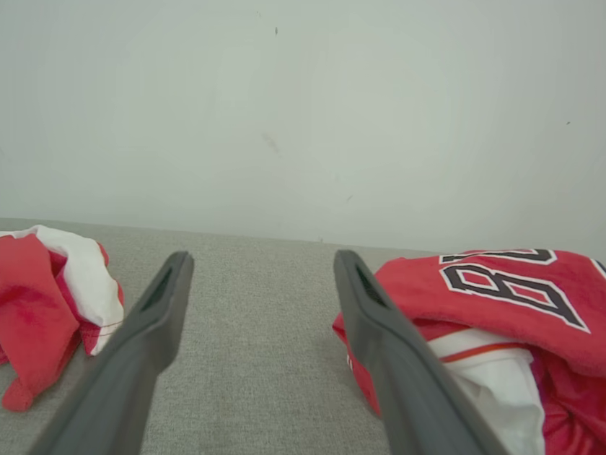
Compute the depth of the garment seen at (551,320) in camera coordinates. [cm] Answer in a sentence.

Seen from the camera, the garment seen at (551,320) lies at a depth of 18.6cm.

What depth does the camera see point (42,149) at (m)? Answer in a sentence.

In this image, the depth of point (42,149) is roughly 0.493m.

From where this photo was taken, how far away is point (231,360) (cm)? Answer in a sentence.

Point (231,360) lies at roughly 23.9cm from the camera.

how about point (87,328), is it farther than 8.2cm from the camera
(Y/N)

Y

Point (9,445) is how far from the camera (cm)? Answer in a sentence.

Seen from the camera, point (9,445) lies at a depth of 15.6cm.

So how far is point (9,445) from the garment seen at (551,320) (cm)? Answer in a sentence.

The segment joining point (9,445) and the garment seen at (551,320) has a length of 28.1cm.

